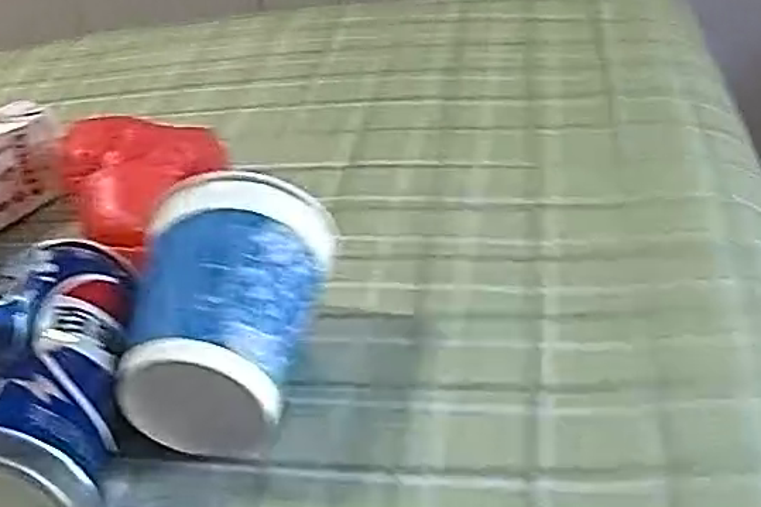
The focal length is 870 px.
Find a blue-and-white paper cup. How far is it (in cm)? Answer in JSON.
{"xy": [239, 243], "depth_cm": 28.5}
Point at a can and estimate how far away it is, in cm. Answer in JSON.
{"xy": [12, 454], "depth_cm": 22.8}
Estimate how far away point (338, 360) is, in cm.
32.1
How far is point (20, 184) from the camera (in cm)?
42.2
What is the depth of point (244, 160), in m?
0.442
